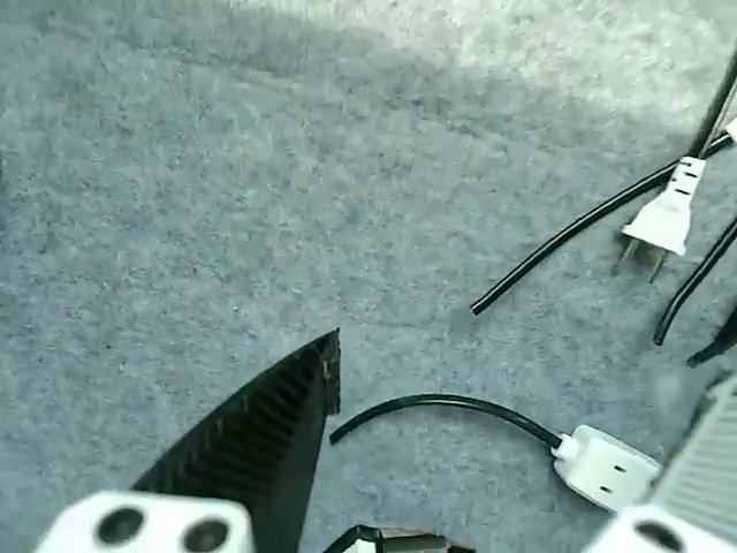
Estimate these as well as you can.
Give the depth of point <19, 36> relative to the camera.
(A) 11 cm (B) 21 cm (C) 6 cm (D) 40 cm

B

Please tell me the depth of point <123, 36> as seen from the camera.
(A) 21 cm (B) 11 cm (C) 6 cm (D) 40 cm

A

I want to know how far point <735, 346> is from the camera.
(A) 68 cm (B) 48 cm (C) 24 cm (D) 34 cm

C

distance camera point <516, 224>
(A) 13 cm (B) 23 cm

B

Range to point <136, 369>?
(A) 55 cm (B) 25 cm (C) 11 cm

B

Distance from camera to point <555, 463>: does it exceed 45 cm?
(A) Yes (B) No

B

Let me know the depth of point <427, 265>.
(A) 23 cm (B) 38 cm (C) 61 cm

A

